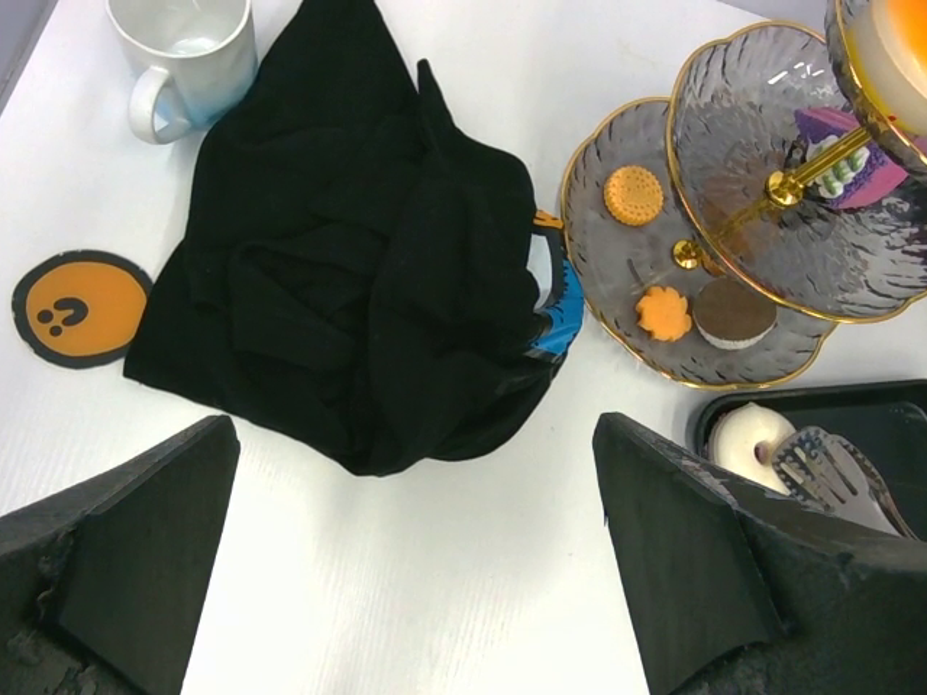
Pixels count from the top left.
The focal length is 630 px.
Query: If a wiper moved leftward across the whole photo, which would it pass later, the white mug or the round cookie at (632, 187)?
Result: the white mug
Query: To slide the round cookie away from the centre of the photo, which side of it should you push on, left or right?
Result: left
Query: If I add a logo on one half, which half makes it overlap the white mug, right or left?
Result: left
